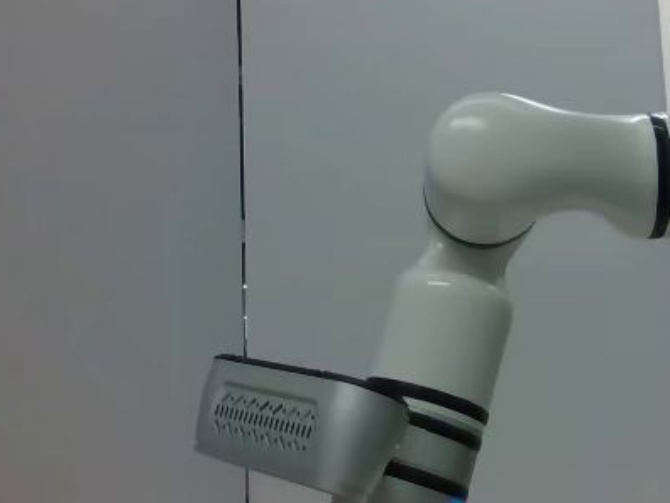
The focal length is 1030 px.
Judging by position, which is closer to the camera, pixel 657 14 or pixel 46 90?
pixel 46 90

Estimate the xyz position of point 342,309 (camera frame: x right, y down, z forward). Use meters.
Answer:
(0.007, 0.054, 0.969)

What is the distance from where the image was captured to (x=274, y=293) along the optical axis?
100.0 centimetres

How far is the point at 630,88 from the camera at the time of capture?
0.898 meters

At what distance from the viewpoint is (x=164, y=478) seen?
87.2cm

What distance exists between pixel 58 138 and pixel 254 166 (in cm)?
26.2

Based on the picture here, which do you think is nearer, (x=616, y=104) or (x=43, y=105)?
(x=43, y=105)

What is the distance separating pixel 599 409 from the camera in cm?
86.3

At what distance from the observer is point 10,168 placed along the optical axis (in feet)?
2.485

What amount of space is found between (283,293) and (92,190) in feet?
0.774

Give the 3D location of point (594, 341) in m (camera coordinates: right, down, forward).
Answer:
(0.219, 0.076, 0.874)

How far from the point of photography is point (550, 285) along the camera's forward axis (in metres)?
0.895

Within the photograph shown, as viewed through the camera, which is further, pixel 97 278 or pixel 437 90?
pixel 437 90

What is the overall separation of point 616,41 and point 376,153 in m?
0.235

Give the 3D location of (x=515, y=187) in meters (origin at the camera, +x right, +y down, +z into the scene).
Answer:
(0.085, -0.031, 0.491)

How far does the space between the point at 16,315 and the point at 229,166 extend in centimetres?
33.2

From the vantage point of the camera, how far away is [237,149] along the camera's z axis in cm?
103.8

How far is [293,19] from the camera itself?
3.419 ft

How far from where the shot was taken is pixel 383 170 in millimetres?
976

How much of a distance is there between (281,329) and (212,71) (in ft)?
0.858

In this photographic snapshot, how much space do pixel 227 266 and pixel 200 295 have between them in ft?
0.186
